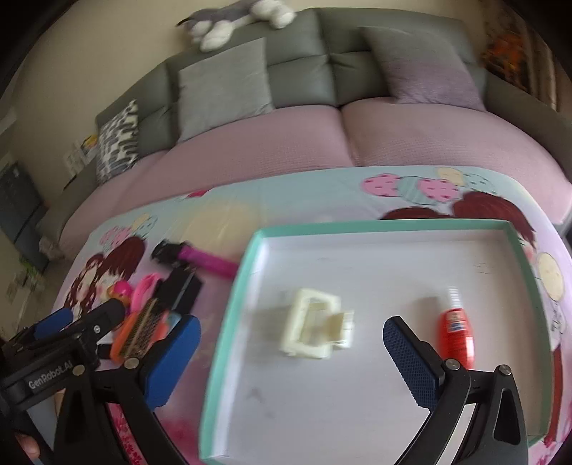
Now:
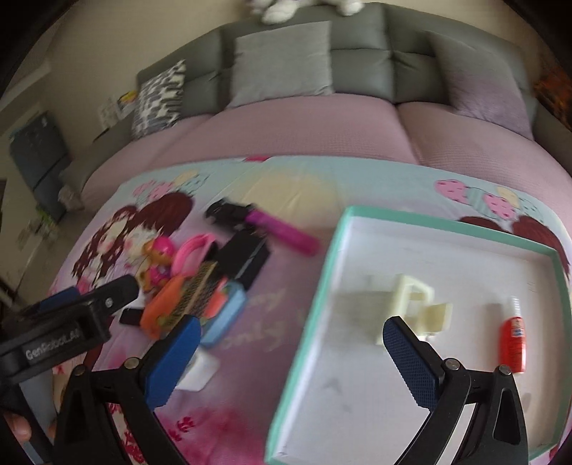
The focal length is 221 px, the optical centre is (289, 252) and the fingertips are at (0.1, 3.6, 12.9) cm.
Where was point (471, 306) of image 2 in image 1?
[397, 304]
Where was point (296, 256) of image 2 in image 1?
[224, 283]
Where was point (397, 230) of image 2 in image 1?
[310, 243]
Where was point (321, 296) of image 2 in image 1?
[230, 318]
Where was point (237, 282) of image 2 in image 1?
[176, 312]
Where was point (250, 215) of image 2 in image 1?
[182, 253]
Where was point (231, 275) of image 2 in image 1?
[170, 307]
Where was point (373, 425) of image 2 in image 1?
[296, 430]
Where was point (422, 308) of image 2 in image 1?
[325, 318]
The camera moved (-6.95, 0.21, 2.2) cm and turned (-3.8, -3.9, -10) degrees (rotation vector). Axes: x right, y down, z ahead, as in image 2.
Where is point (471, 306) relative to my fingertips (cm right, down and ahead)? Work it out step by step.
Same point in image 1: (397, 304)
Lens distortion: too large to triangulate
Depth ≈ 14.6 cm
Right of the camera ≈ 16.5 cm
Down from the camera ≈ 4.9 cm
Offset = (right, down, depth) - fingertips = (16.5, 4.9, 14.6) - (0.1, 3.6, 12.9) = (16.4, 1.3, 1.7) cm
Between the fingers? no
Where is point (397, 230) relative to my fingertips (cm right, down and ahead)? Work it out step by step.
Same point in image 1: (310, 243)
Lens distortion: too large to triangulate
Depth ≈ 20.2 cm
Right of the camera ≈ 10.8 cm
Down from the camera ≈ -2.2 cm
Offset = (right, down, depth) - fingertips = (10.8, -2.2, 20.2) - (0.1, 3.6, 12.9) = (10.7, -5.8, 7.3) cm
Between the fingers? no
